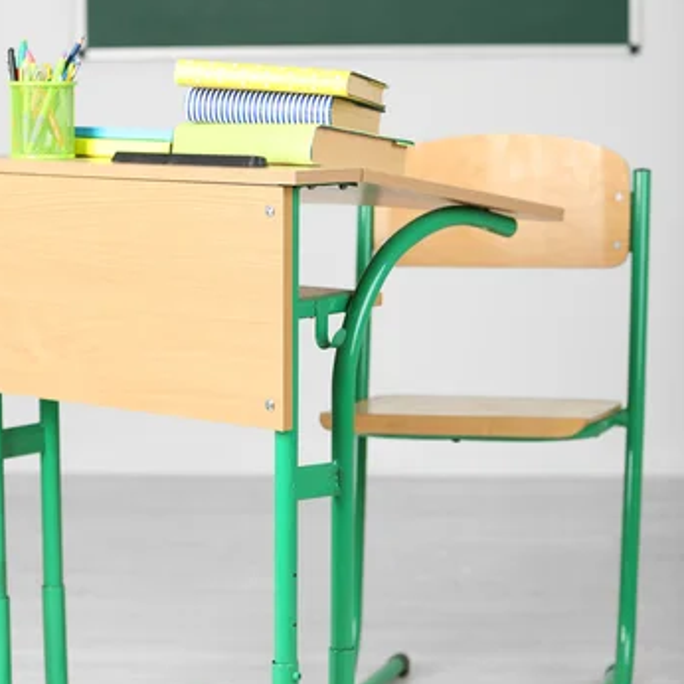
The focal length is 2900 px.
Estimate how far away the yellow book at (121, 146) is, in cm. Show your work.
Edge pixels: (76, 149), (169, 150)
Actual span across the line of sight: about 10.5 cm
Apparent span = sqrt((169 - 76)^2 + (150 - 149)^2) = 93 px
Depth = focal length * actual span / apparent span = 2900 * 10.5 / 93 = 327.4 cm
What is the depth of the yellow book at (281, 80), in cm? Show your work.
Edge pixels: (174, 69), (385, 91)
Actual span across the line of sight: about 22.7 cm
Apparent span = sqrt((385 - 174)^2 + (91 - 69)^2) = 212 px
Depth = focal length * actual span / apparent span = 2900 * 22.7 / 212 = 310.5 cm
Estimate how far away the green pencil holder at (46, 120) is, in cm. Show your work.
Edge pixels: (40, 81), (40, 158)
Actual span across the line of sight: about 8.8 cm
Apparent span = 158 - 81 = 77 px
Depth = focal length * actual span / apparent span = 2900 * 8.8 / 77 = 331.4 cm
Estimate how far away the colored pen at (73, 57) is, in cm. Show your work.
Edge pixels: (84, 42), (61, 75)
Actual span across the line of sight: about 4.6 cm
Apparent span = sqrt((84 - 61)^2 + (75 - 42)^2) = 40 px
Depth = focal length * actual span / apparent span = 2900 * 4.6 / 40 = 333.5 cm
